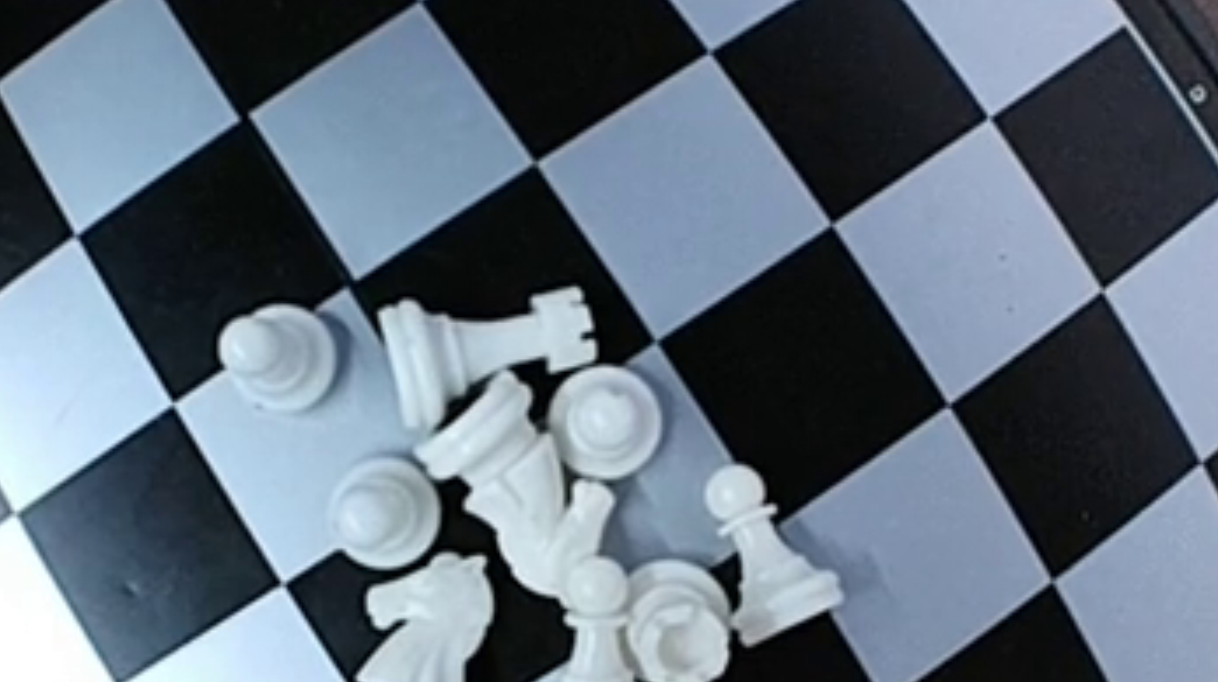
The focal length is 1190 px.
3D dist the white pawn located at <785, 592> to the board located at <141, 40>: 12.8 centimeters
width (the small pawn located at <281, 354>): 1.6 centimeters
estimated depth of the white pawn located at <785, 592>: 15.0 centimeters
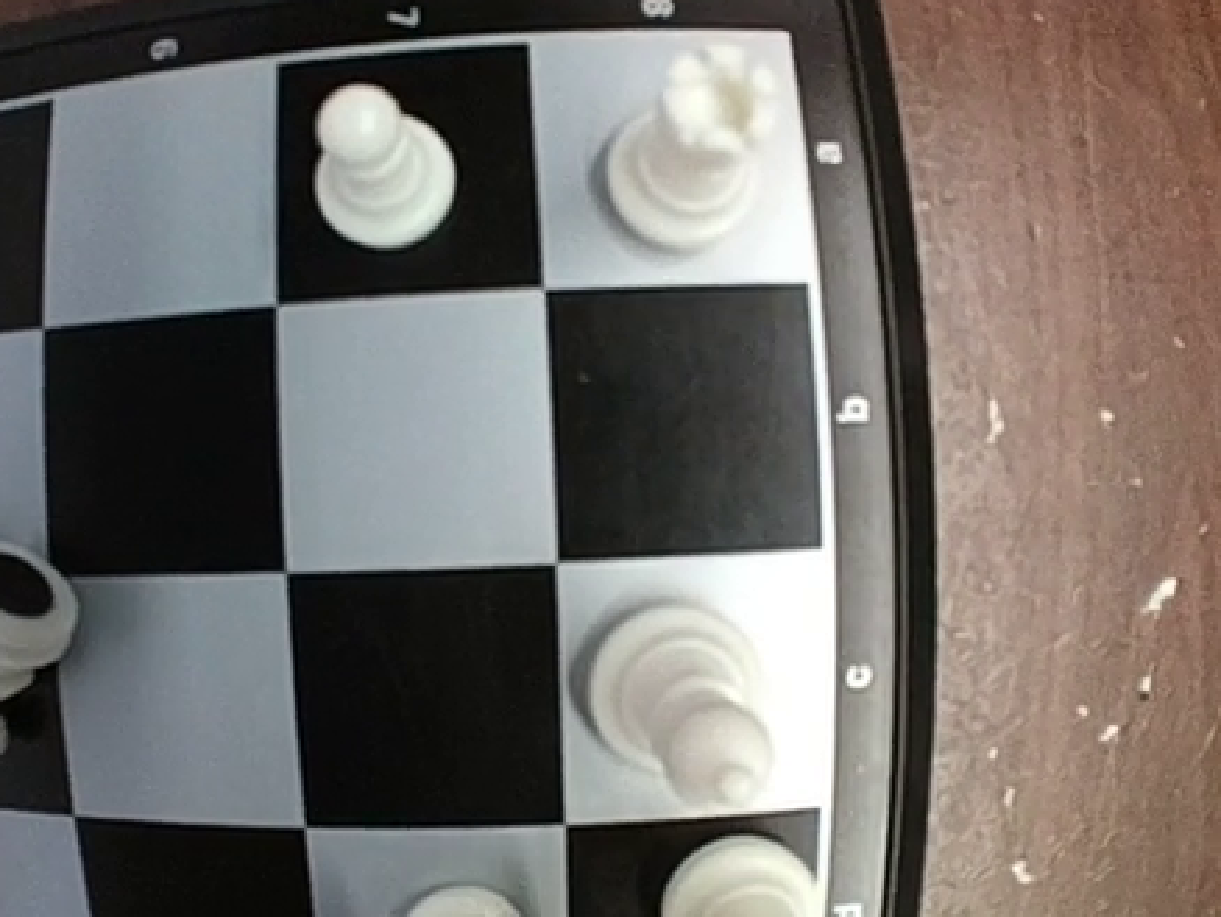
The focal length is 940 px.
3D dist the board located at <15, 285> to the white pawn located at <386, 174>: 5.3 centimeters
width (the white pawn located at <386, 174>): 1.6 centimeters
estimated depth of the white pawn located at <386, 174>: 9.6 centimeters
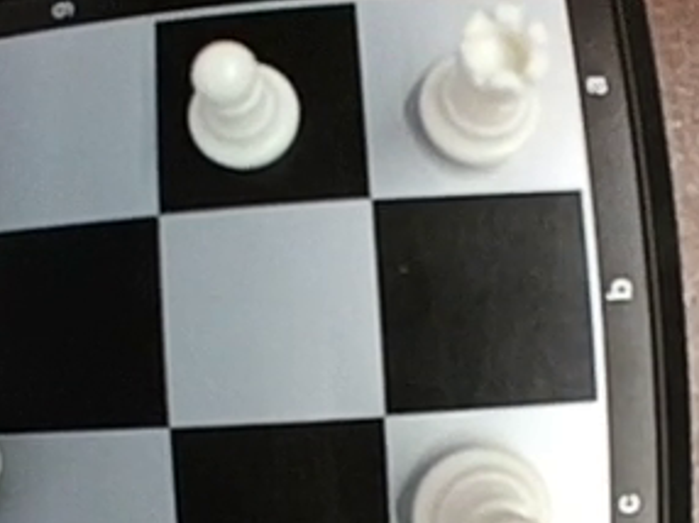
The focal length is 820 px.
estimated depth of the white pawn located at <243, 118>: 11.0 centimeters
